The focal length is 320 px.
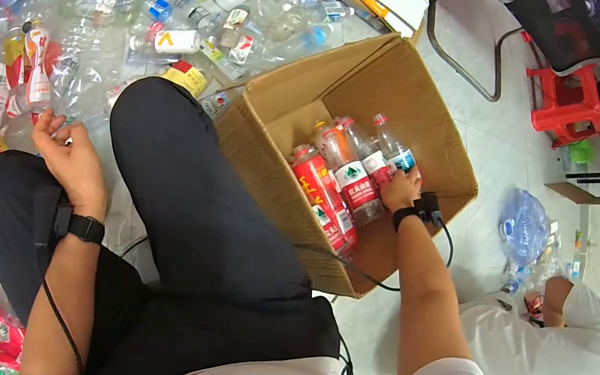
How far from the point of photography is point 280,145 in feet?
2.79

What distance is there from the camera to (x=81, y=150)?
28.5 centimetres

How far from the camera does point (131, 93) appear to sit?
0.35 metres

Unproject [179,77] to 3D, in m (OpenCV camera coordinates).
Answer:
(-0.276, -0.271, 0.691)

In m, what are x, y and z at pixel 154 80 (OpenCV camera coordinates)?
(-0.182, -0.144, 0.364)

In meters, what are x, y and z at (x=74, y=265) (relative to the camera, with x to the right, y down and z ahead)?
(-0.232, 0.077, 0.261)

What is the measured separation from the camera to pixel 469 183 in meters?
0.61

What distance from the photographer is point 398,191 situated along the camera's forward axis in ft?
1.90

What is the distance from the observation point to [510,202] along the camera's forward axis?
1.29 meters

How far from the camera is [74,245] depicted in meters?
0.27

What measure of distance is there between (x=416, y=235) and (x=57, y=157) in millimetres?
501

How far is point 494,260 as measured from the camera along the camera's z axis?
4.106ft

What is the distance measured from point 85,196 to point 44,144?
0.09 meters

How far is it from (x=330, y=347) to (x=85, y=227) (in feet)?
1.08

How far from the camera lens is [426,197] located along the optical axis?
52.8 cm

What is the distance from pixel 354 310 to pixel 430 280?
0.62 m
